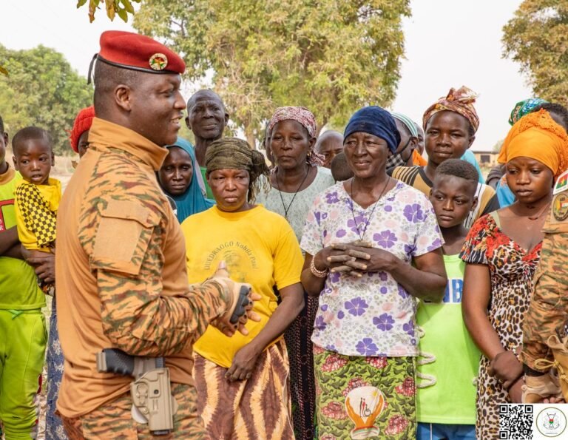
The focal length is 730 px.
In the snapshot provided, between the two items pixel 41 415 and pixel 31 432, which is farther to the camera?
pixel 41 415

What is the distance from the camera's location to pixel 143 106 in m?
2.42

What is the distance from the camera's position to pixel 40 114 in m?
46.2

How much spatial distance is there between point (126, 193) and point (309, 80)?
25.8m

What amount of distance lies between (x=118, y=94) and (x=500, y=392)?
7.39ft

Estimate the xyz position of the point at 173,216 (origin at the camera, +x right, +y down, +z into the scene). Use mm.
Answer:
(-364, -12, 2391)

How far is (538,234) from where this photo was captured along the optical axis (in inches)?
135

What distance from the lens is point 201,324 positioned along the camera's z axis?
2.38 meters

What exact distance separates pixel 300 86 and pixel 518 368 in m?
25.2

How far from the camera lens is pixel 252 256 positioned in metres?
3.92

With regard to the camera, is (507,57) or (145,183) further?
(507,57)

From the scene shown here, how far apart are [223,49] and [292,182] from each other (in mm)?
25671

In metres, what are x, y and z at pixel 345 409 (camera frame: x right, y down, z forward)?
(0.31, 0.97, 3.72)

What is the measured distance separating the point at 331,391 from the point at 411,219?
98 centimetres

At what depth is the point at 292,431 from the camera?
3906 millimetres

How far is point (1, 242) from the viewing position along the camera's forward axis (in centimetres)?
464

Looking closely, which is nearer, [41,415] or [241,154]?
[241,154]

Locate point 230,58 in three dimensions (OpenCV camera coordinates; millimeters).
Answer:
(-2168, -6520, 29328)

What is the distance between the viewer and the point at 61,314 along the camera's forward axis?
248 centimetres

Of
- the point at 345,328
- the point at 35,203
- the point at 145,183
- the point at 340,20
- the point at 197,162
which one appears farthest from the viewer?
the point at 340,20

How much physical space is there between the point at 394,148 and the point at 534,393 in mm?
1587

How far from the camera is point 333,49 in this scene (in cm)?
2644

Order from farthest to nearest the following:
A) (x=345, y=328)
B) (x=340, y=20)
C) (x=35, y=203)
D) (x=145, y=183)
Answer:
1. (x=340, y=20)
2. (x=35, y=203)
3. (x=345, y=328)
4. (x=145, y=183)
